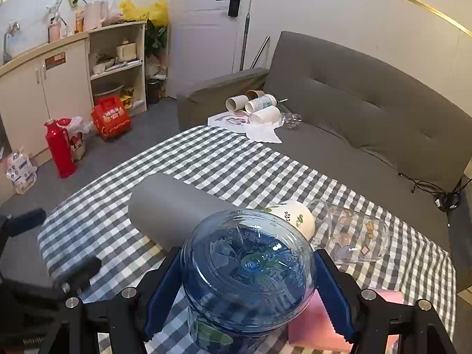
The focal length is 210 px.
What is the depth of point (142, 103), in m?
1.544
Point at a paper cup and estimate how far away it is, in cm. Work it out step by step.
Position in the image: (234, 103)
Opposite edges: (225, 106), (249, 99)
Span in pixels = sqrt((249 - 225)^2 + (106 - 99)^2) = 25 px
True span ≈ 11.9 cm
Depth = focal length * true span / span in pixels = 210 * 11.9 / 25 = 100.0 cm
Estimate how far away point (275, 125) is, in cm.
90.4
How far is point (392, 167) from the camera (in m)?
0.838
